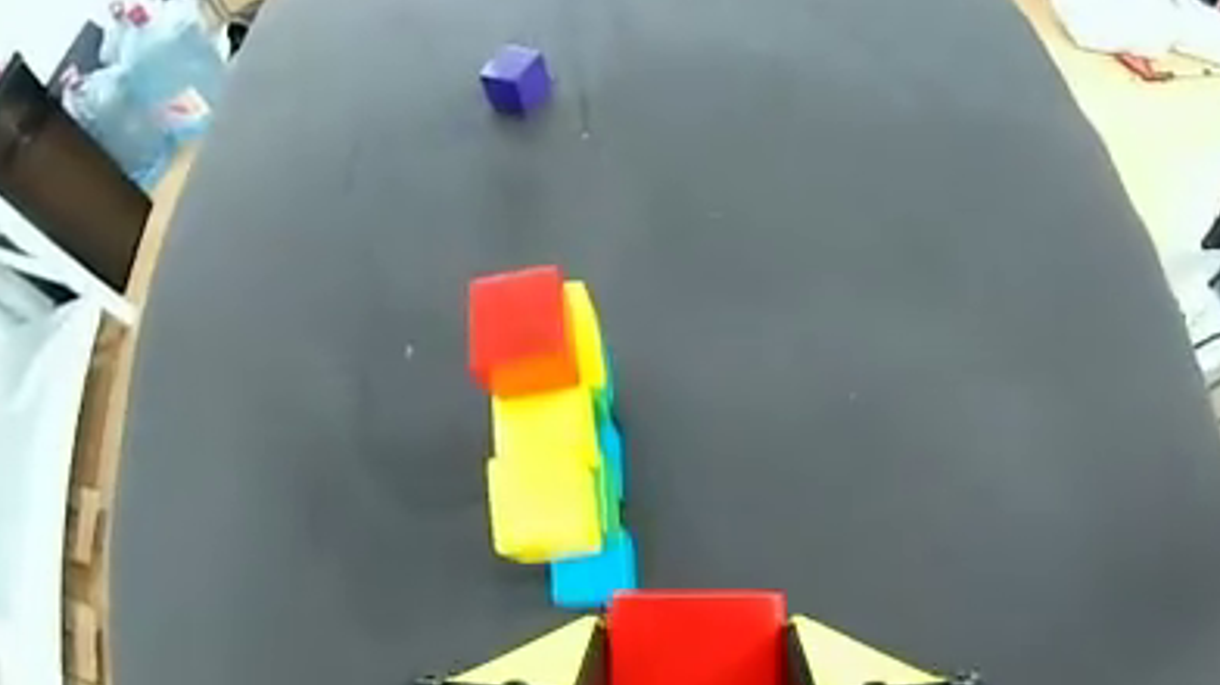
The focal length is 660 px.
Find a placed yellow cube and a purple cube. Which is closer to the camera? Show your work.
Placed yellow cube: pixel (543, 496), depth ≈ 20.5 cm
Purple cube: pixel (515, 76), depth ≈ 36.0 cm
Comparison: 20.5 < 36.0
Closer to the camera: placed yellow cube
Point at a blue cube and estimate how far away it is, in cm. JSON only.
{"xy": [583, 580], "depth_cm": 25.0}
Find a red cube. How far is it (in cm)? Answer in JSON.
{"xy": [695, 658], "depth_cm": 10.6}
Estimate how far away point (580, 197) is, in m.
0.358
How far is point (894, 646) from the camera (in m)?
0.261
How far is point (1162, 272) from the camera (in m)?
0.325
